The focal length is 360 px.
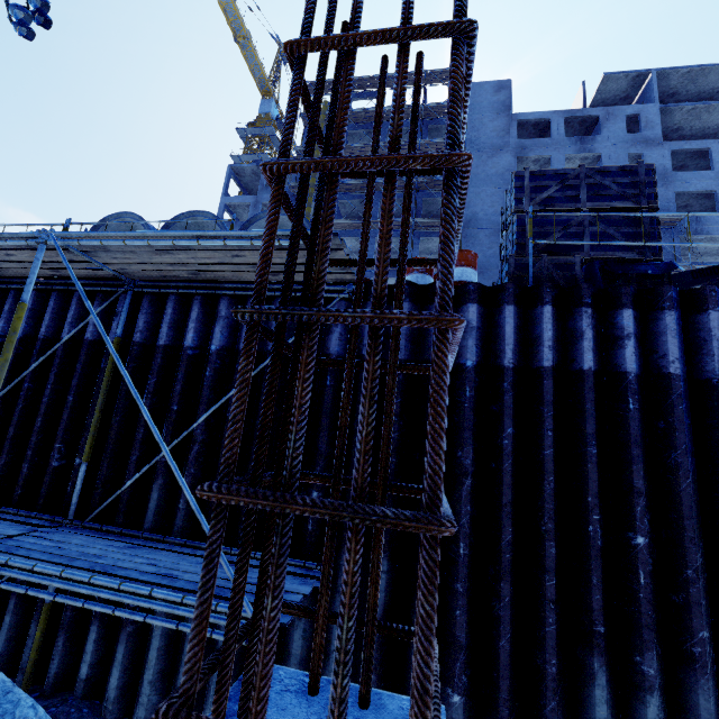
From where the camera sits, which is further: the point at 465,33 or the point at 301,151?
the point at 301,151

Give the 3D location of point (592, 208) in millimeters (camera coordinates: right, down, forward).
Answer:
(4035, -2615, 6223)

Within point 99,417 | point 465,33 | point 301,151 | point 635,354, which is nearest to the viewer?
point 465,33

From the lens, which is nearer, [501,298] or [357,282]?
[357,282]

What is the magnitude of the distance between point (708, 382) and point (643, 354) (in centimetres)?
75

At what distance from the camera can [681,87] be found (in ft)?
108

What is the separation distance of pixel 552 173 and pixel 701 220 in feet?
107

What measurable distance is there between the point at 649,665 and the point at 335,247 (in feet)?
19.4

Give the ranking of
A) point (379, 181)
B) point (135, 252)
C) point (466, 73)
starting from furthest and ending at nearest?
point (379, 181) > point (135, 252) > point (466, 73)

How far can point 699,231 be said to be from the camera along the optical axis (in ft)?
91.6

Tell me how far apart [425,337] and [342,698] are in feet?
16.1

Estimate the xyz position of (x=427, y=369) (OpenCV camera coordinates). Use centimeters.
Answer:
(23, 3, 122)

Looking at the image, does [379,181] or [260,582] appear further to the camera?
[379,181]

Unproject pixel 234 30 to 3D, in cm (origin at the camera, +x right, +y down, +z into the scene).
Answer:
(-1620, -4250, 4650)

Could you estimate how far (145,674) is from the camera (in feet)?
15.9

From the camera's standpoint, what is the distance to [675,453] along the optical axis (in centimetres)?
438

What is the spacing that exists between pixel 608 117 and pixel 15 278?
42449 millimetres

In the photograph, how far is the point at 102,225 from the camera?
7.66m

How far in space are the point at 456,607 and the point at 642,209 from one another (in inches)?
267

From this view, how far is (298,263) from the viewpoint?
5062 millimetres

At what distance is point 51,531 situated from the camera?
502 cm

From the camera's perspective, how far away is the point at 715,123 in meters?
31.9

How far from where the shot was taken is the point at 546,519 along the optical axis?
175 inches
